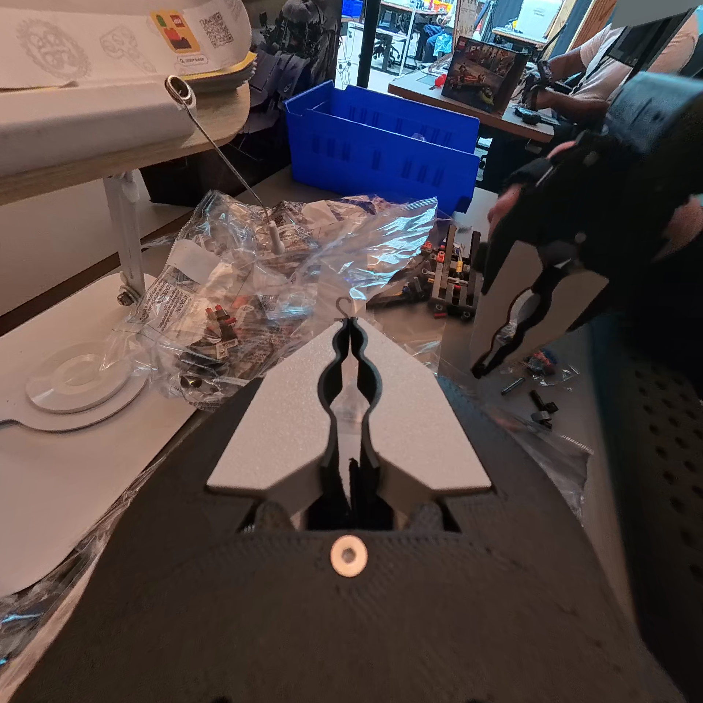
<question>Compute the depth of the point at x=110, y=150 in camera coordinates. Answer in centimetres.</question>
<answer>~13.0 cm</answer>
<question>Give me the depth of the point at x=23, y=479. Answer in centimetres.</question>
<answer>~18.0 cm</answer>
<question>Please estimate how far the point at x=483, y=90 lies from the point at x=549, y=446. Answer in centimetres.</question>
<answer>~163.3 cm</answer>
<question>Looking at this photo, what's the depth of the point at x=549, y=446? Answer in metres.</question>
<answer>~0.255 m</answer>
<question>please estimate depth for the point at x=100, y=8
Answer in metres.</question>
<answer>~0.123 m</answer>
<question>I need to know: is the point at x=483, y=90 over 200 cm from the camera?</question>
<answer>no</answer>
